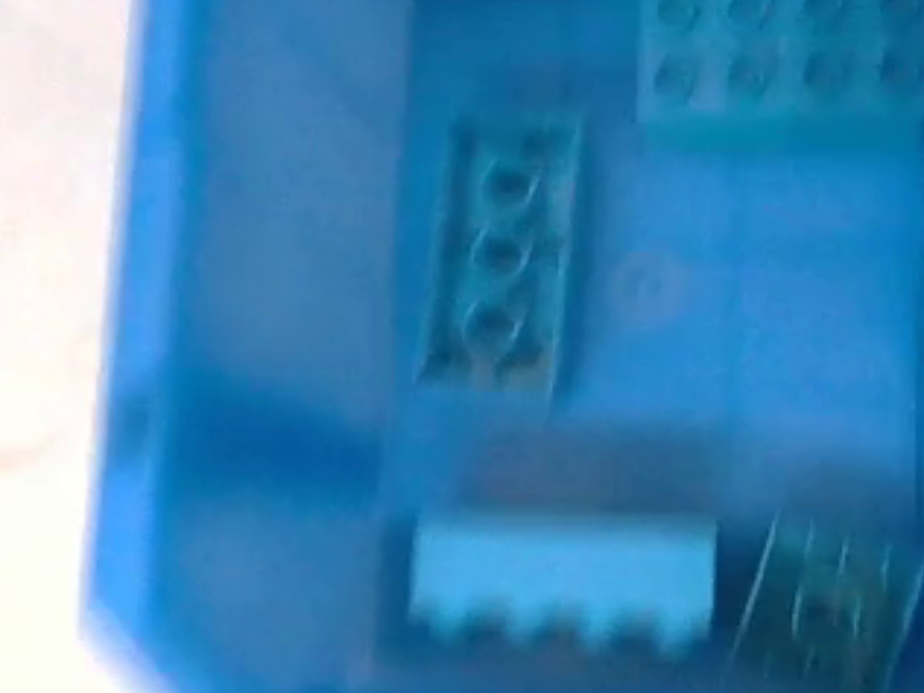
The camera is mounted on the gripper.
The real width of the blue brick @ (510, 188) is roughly 0.033 metres.
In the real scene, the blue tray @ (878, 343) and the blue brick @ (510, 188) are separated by 0.095 metres, point to point.
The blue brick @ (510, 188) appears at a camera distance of 0.282 metres.
